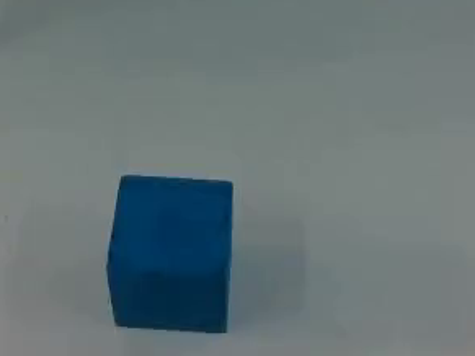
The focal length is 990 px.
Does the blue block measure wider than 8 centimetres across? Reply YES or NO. NO
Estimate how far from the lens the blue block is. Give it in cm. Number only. 41.5
